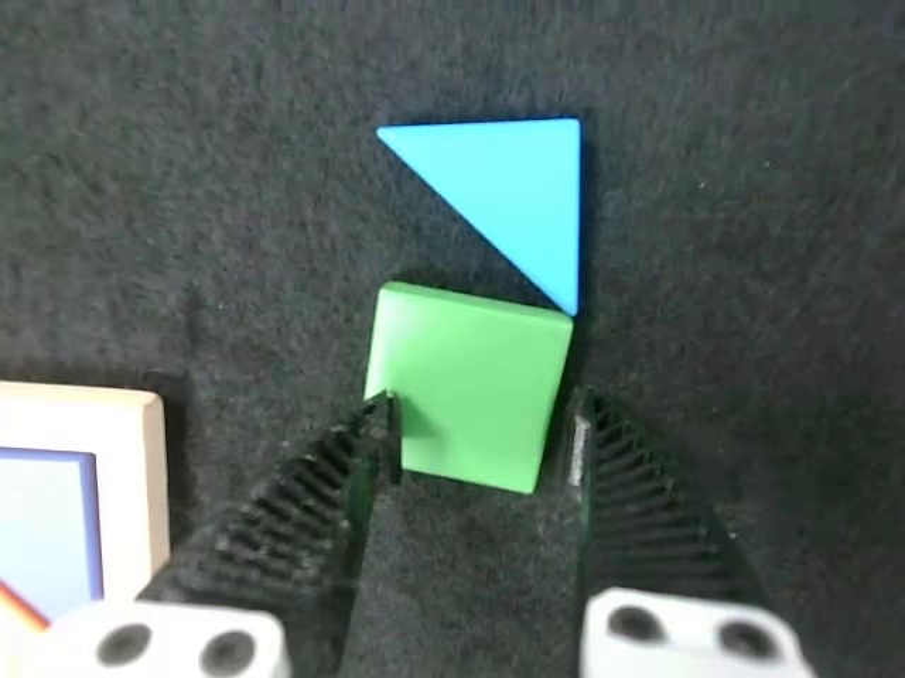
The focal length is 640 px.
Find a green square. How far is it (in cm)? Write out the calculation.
Position in the image: (473, 363)
Edges: (370, 368), (551, 404)
Size in the image = sqrt((551 - 370)^2 + (404 - 368)^2) = 185 px
Real size: about 3.4 cm
Distance = focal length * real size / size in the image = 640 * 3.4 / 185 = 11.8 cm
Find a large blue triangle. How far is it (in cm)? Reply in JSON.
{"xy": [511, 175], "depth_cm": 11.0}
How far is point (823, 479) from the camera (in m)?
0.132
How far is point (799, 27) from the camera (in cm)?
11.2
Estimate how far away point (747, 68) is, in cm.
11.3
